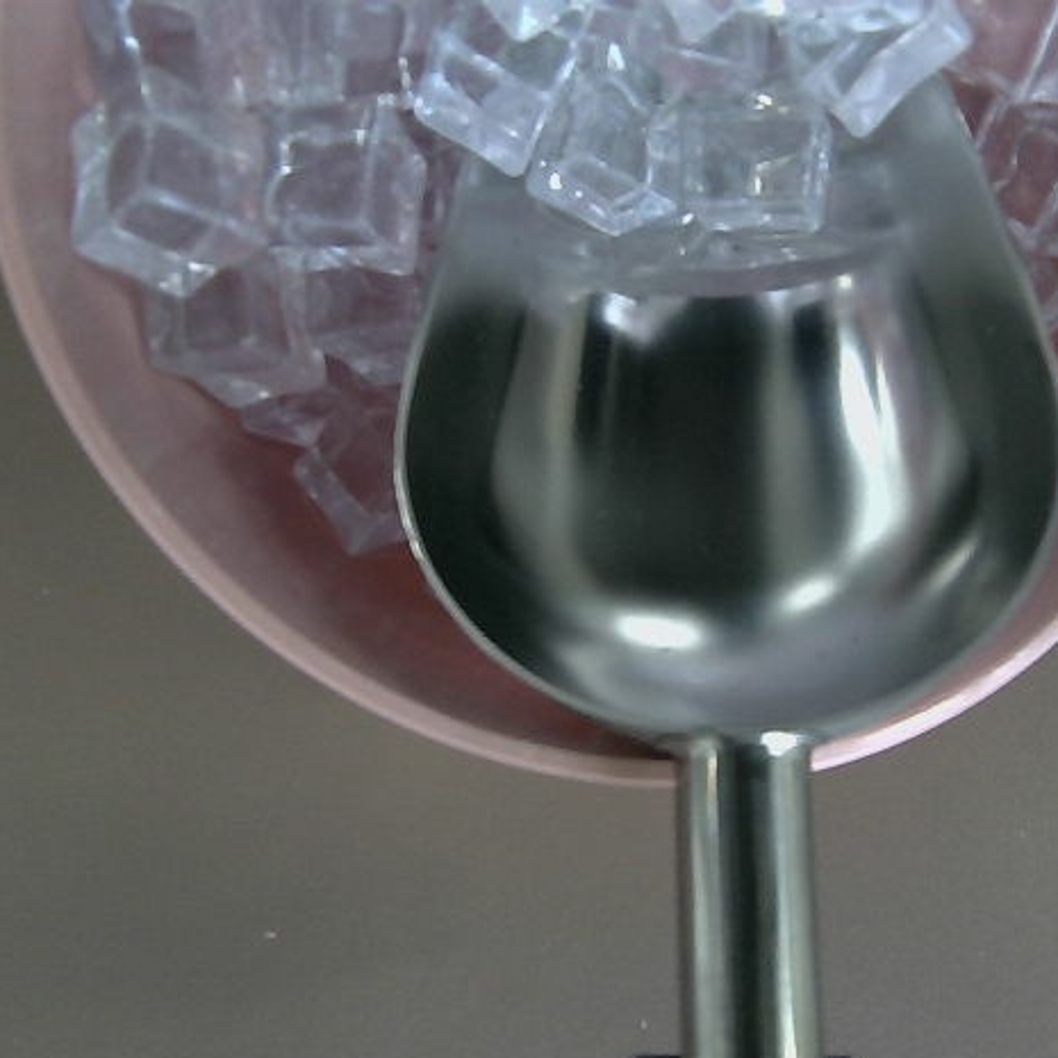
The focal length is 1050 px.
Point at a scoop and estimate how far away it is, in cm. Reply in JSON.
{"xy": [729, 490], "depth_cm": 16.3}
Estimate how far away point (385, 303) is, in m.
0.200
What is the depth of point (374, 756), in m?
0.235
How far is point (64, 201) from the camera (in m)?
0.166
